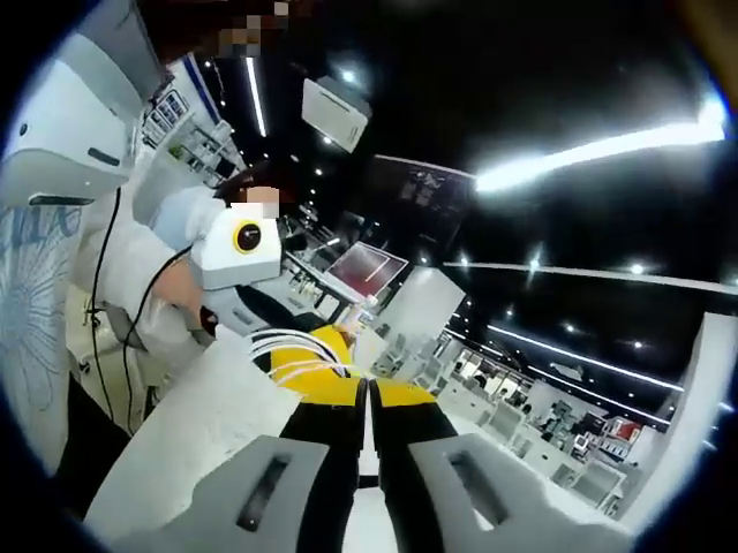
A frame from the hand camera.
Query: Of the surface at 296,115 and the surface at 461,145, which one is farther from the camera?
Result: the surface at 296,115
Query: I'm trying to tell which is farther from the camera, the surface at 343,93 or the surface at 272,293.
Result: the surface at 343,93
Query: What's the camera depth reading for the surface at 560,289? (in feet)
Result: 9.3 ft
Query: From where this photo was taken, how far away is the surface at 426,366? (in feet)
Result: 11.5 ft
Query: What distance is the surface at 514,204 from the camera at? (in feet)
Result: 7.8 ft
